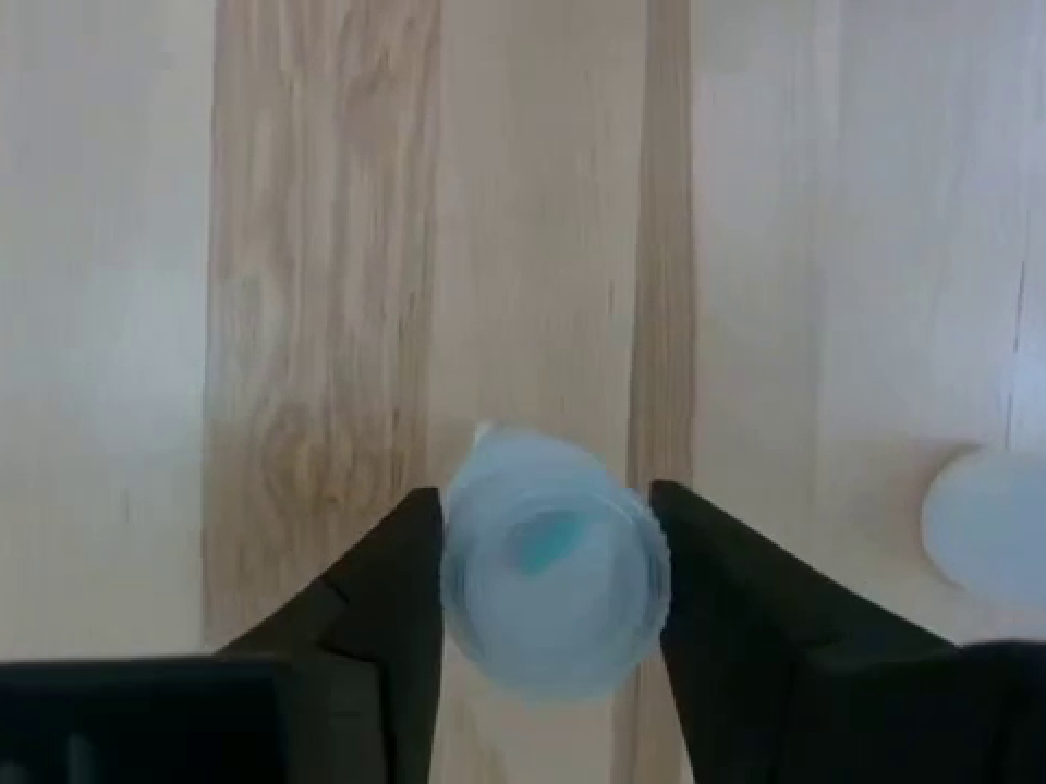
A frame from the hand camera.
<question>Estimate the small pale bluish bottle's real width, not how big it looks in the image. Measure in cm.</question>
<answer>3.4</answer>
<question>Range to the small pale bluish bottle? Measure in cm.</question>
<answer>9.1</answer>
